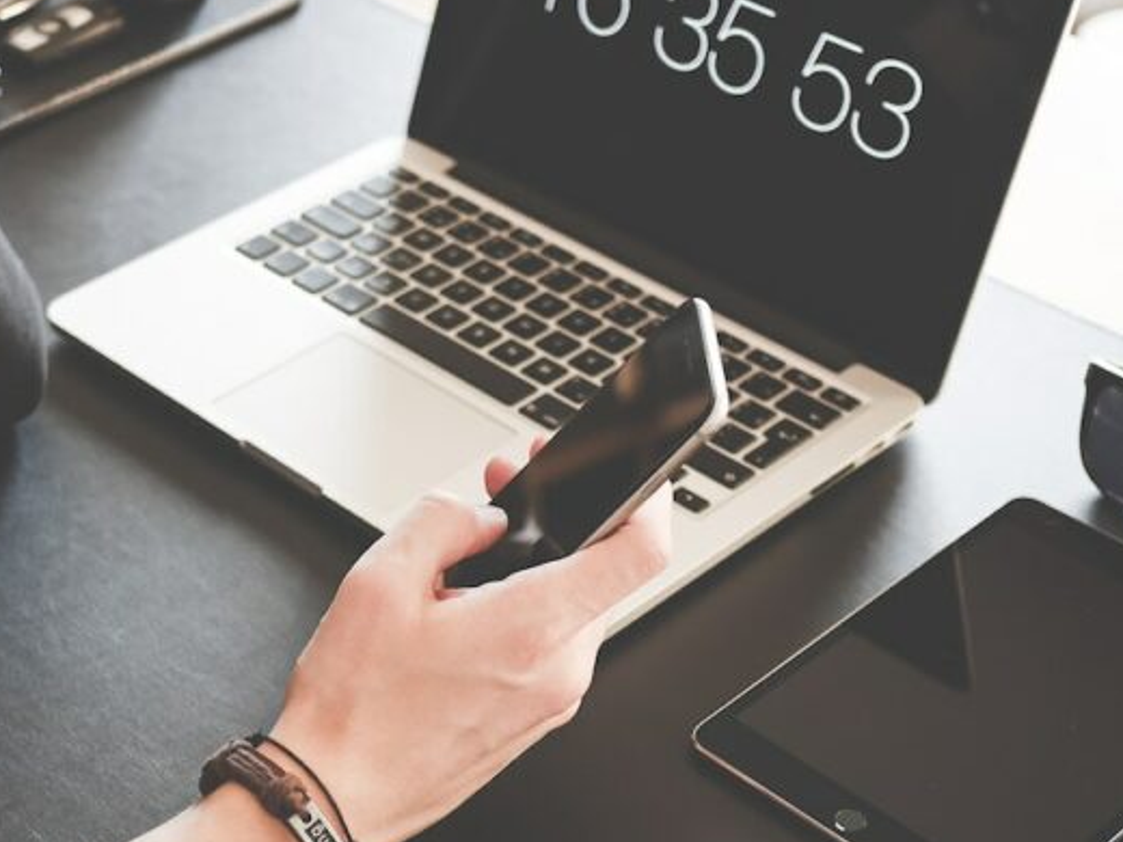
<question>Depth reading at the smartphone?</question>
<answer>102.8 centimeters</answer>
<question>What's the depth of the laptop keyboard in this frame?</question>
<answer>123.5 centimeters</answer>
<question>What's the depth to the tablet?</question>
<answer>106.4 centimeters</answer>
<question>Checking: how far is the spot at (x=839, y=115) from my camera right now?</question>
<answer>118.7 centimeters</answer>
